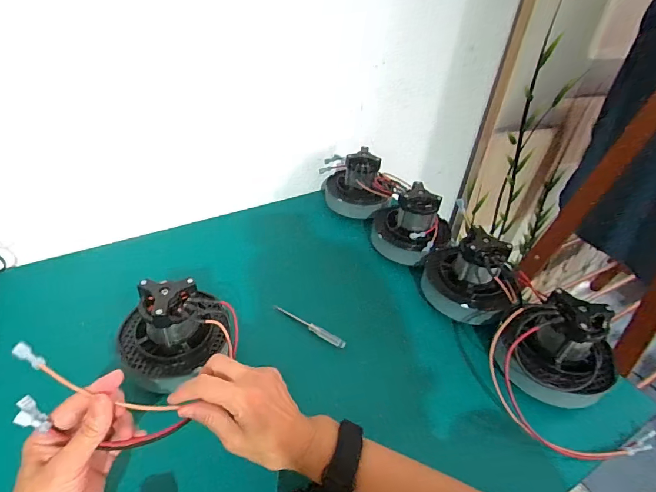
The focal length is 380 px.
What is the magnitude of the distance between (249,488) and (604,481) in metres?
1.37

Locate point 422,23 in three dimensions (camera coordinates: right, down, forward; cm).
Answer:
(17.3, -41.3, 71.8)

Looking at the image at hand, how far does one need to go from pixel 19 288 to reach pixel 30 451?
0.36 metres

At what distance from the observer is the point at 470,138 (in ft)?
3.27

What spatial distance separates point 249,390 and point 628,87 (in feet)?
3.26

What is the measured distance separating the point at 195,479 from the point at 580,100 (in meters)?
1.18

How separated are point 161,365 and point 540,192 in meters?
1.14

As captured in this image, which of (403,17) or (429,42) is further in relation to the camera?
(429,42)

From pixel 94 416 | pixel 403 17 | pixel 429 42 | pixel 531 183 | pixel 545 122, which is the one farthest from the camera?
pixel 531 183

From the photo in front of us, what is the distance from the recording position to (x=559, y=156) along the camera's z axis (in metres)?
1.08

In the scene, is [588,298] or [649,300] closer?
[649,300]

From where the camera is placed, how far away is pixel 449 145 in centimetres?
95.9

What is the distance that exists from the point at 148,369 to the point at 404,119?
70.0cm

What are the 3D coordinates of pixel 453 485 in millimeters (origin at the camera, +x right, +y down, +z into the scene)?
(107, 206, 334)

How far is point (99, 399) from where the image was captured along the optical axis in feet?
0.94

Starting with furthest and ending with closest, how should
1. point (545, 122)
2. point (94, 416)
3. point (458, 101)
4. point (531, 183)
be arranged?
point (531, 183) → point (545, 122) → point (458, 101) → point (94, 416)

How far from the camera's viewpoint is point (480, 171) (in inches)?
39.93

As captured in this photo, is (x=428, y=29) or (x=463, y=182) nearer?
(x=428, y=29)

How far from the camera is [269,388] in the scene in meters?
0.34

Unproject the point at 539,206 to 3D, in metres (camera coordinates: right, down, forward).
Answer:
(0.644, -0.119, 1.201)

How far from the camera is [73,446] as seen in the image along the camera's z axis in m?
0.27

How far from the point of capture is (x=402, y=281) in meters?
0.61

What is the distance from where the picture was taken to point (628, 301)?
5.649 ft
